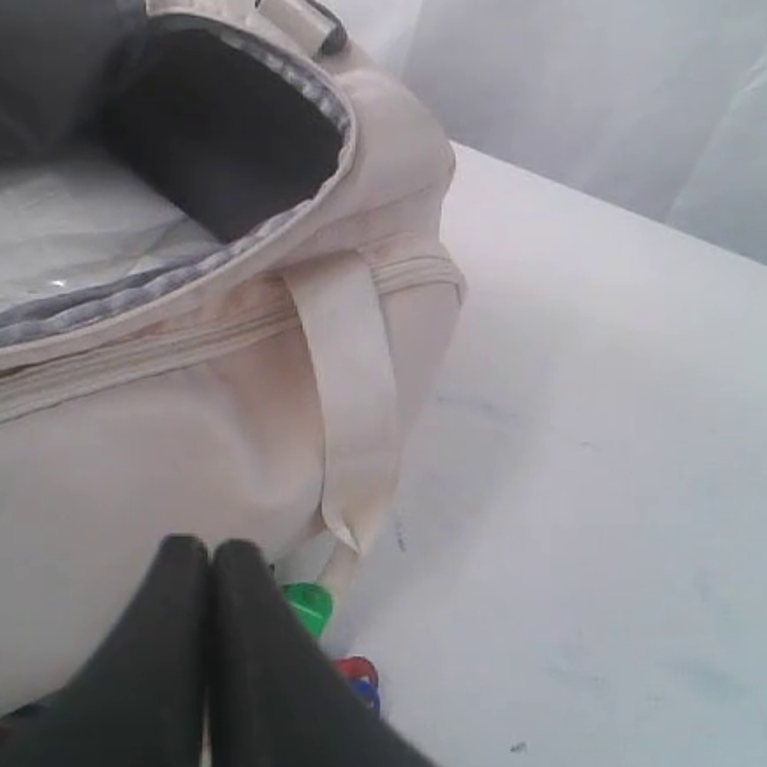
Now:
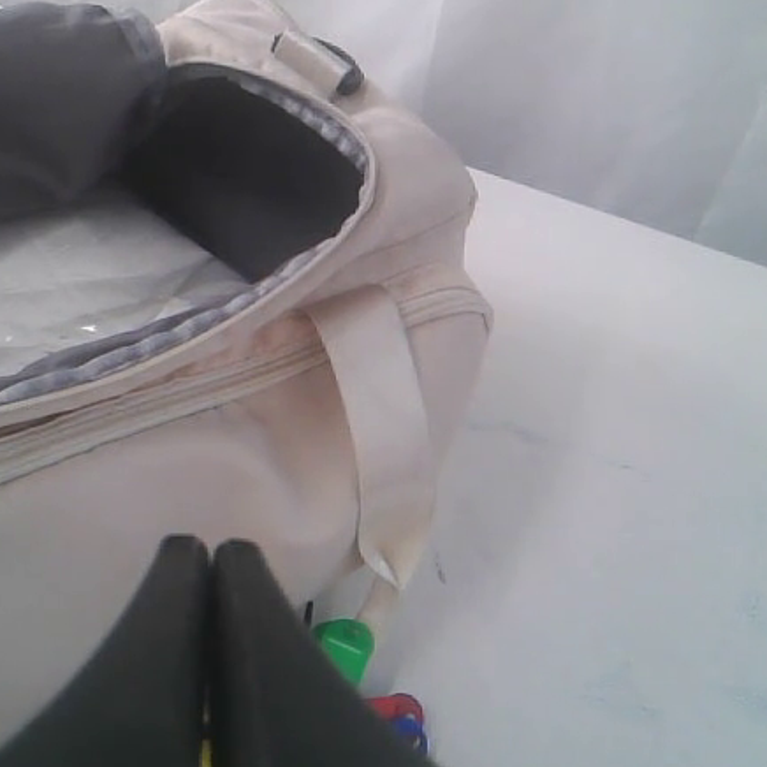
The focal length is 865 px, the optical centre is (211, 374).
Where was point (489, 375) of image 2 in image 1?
[459, 348]
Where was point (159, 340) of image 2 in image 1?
[130, 295]
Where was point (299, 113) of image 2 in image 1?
[281, 70]
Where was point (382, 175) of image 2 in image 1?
[363, 137]
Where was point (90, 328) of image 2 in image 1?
[60, 282]
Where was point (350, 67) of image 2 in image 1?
[335, 26]
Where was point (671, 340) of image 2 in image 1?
[638, 321]
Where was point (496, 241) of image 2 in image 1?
[472, 216]
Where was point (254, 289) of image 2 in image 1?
[228, 248]
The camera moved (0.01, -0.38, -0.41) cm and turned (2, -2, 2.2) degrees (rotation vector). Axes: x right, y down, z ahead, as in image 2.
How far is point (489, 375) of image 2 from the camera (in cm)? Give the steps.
In image 1: (459, 348)
Lens distortion: small
Corrected for the turn = (459, 348) rotated by (-2, 2, -2.2) degrees = (491, 368)
Shift in y = 368 - 375 = -7 px, too small to triangulate
Estimated depth ≈ 52.5 cm
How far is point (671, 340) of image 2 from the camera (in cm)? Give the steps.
In image 1: (638, 321)
Lens distortion: small
Corrected for the turn = (638, 321) rotated by (-2, 2, -2.2) degrees = (674, 333)
Shift in y = 333 - 340 = -7 px, too small to triangulate
Estimated depth ≈ 55.5 cm
